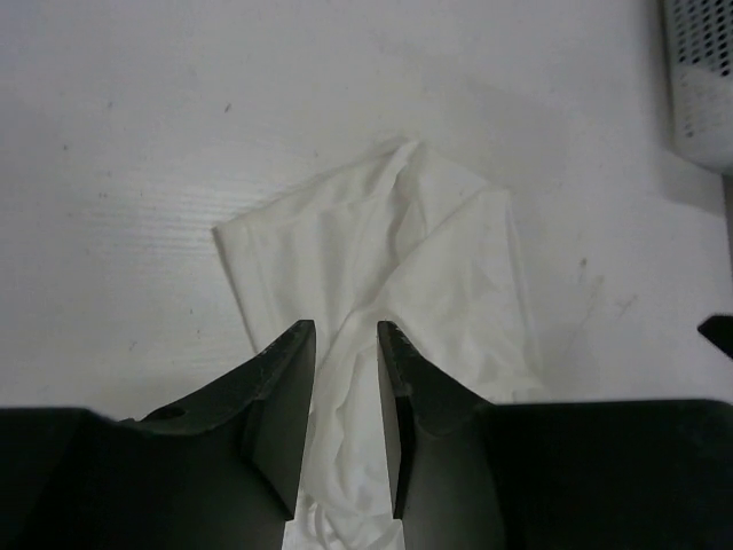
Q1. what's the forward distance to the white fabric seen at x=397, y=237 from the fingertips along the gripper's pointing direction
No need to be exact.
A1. 0.12m.

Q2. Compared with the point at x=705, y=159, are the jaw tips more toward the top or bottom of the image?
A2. Bottom.

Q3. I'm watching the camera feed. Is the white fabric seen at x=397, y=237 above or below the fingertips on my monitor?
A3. Above.

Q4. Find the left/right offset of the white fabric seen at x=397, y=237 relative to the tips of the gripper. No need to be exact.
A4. 0.03m to the right.

